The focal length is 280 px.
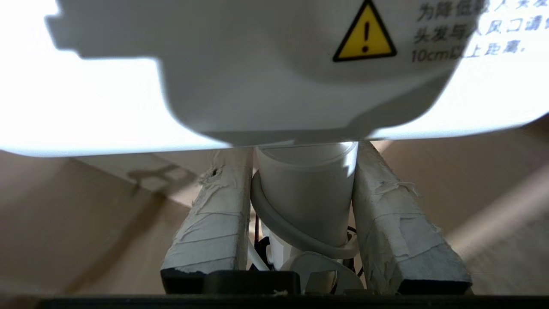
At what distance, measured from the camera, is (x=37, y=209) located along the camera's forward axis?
0.731ft

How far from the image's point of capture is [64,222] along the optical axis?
0.232 metres

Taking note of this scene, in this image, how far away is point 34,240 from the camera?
21.3 cm

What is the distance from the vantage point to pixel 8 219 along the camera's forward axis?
0.208 metres

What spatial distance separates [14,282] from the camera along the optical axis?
0.635 ft
